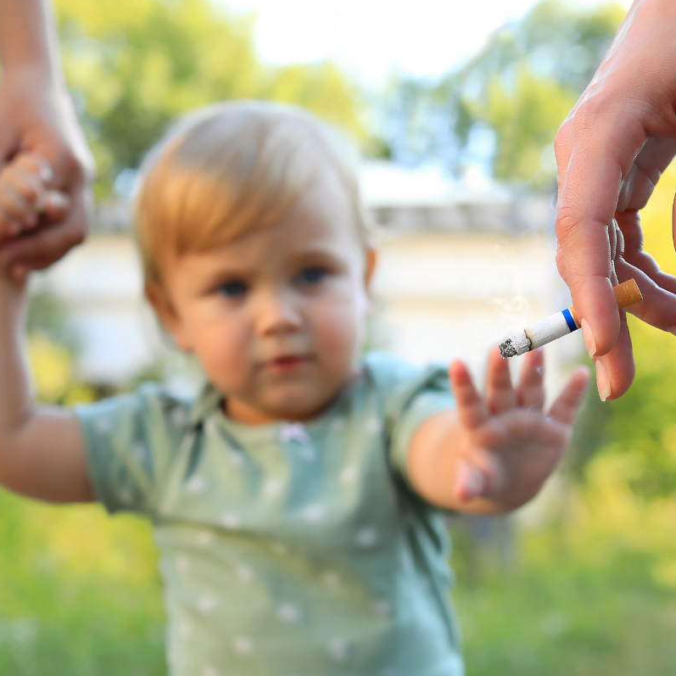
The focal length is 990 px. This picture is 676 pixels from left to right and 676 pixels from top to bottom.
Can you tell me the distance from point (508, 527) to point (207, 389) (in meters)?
3.19

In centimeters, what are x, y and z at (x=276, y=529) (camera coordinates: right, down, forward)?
(-7, 23, 118)

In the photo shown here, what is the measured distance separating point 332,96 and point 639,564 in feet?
22.3

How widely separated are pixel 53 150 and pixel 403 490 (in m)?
0.65

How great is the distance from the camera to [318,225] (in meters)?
1.25

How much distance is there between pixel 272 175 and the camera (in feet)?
4.08

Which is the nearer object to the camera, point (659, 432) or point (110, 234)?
point (659, 432)

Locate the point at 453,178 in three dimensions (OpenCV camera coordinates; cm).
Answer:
(35, -49, 306)

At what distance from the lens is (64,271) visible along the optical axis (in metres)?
5.78

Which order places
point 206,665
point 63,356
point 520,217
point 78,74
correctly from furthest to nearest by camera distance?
point 78,74, point 63,356, point 520,217, point 206,665

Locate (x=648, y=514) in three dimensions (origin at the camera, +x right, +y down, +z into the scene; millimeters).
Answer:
(1383, 786, 4369)

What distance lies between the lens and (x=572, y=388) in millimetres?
1021

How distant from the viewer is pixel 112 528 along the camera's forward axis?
449cm

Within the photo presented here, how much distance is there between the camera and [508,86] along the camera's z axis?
2.02 m

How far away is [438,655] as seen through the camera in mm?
1207

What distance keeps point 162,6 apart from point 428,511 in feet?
36.3

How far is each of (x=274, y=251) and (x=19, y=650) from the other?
2.28 m

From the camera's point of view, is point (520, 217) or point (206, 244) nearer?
point (206, 244)

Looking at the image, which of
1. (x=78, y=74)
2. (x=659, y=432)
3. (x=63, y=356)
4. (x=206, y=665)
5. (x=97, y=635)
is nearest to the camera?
(x=206, y=665)

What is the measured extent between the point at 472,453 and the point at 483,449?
14 millimetres

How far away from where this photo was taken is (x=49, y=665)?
2.97 m

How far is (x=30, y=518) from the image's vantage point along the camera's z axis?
4.58 meters

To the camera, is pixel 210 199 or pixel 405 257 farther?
pixel 405 257
